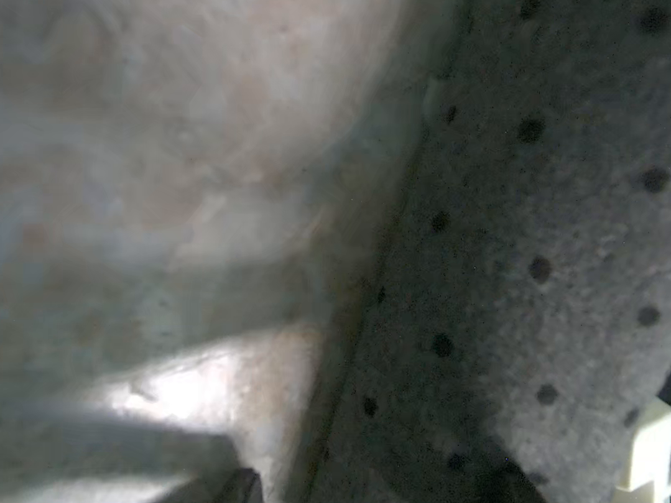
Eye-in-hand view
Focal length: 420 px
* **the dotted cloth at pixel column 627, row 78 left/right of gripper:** Right
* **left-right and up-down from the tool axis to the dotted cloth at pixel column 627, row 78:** 1.7 inches to the right, 3.1 inches up
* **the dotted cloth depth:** 2.9 inches
